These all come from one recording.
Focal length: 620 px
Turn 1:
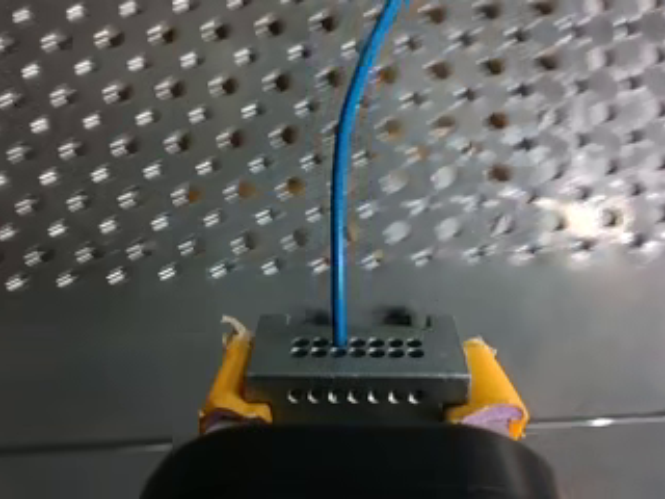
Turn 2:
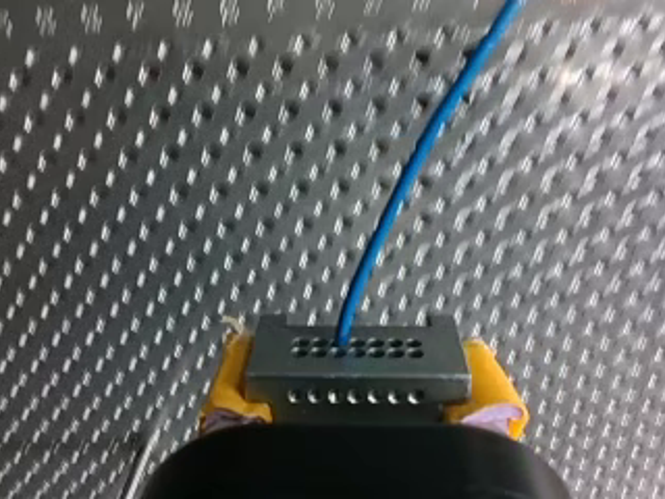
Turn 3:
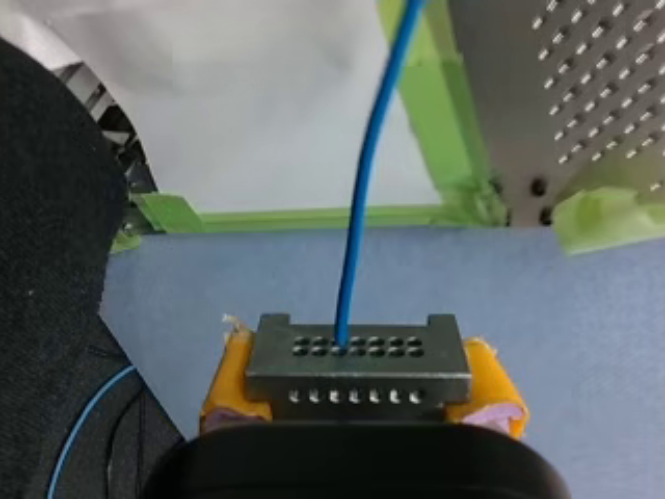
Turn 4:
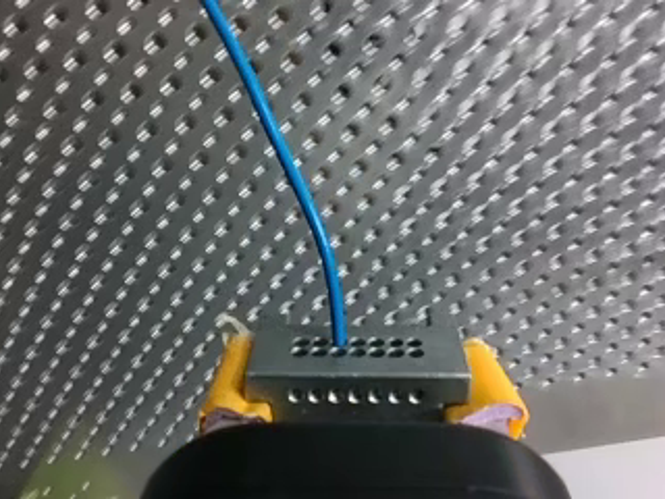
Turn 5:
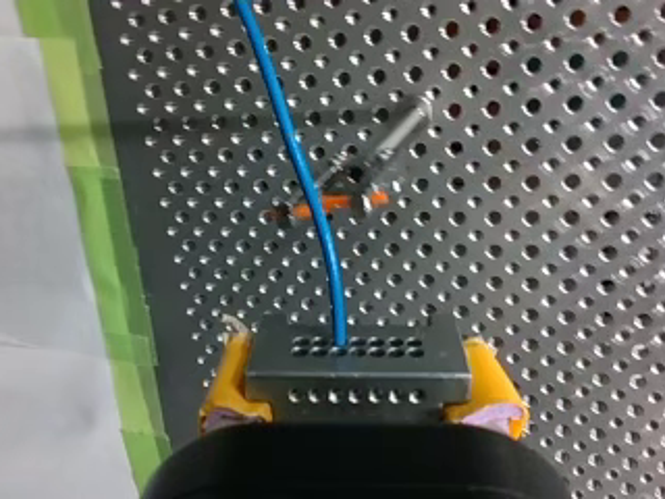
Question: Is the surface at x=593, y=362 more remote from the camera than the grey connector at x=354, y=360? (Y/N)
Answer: Y

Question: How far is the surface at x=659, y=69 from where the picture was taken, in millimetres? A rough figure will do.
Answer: around 299 millimeters

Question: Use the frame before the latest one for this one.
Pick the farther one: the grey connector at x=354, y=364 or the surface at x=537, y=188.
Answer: the surface at x=537, y=188

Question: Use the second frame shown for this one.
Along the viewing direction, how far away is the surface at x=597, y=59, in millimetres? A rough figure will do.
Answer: around 265 millimeters

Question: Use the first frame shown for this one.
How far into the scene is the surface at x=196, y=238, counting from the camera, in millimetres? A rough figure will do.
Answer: around 243 millimeters

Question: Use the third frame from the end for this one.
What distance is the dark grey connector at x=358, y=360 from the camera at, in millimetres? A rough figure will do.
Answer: around 115 millimeters

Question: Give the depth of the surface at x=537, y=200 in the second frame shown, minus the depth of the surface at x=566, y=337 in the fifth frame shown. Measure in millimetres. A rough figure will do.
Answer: -64 millimeters

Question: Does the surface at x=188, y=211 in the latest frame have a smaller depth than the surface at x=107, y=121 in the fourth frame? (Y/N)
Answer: N

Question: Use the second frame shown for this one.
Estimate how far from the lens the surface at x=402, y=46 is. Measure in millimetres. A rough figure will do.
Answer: around 268 millimeters

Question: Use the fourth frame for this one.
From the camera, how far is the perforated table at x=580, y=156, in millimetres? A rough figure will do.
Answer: around 326 millimeters

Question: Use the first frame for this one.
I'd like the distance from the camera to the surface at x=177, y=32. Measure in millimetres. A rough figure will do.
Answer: around 235 millimeters

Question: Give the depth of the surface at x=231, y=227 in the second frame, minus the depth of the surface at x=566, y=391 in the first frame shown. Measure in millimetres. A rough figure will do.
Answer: 77 millimeters

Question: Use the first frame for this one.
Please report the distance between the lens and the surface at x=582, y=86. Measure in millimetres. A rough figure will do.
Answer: around 232 millimeters

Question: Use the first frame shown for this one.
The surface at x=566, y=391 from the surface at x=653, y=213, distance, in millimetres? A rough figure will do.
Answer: around 76 millimeters

